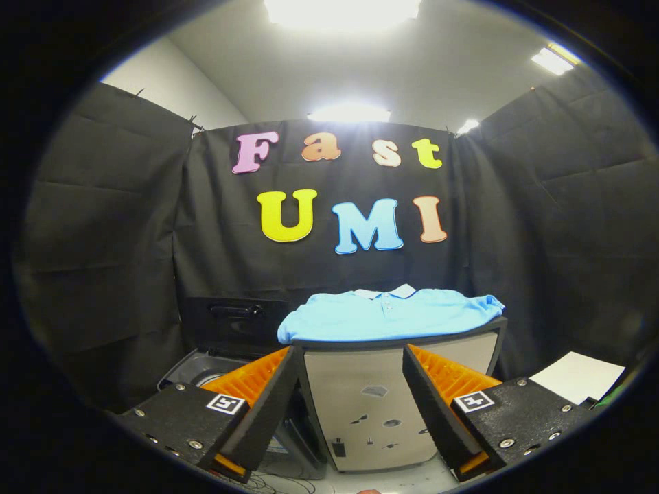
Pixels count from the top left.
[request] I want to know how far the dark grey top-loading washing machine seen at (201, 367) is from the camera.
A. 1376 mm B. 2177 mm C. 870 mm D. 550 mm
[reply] D.
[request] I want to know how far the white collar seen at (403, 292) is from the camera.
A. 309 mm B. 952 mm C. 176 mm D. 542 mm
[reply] D.
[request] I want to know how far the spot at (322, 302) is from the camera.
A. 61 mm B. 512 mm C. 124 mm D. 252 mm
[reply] B.
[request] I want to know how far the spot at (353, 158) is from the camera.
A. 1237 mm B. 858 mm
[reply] A.
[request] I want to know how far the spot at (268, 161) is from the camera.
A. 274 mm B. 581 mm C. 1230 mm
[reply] C.
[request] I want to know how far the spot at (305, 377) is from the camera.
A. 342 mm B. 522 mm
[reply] A.
